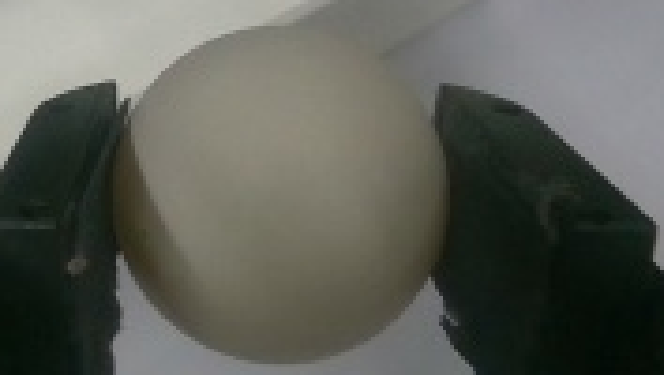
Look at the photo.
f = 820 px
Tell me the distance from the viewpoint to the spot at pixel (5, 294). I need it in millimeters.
75
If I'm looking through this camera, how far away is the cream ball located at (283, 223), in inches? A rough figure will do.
3
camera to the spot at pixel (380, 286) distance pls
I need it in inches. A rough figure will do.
4
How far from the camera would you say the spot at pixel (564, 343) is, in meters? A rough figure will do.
0.08
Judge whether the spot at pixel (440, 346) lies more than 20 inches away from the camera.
no
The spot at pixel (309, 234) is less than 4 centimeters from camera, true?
no
